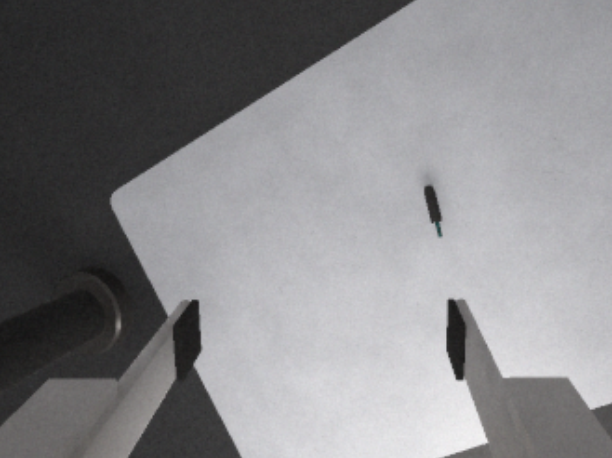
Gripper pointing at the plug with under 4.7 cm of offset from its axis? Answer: no
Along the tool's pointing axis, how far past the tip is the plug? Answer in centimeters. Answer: 28.4 cm
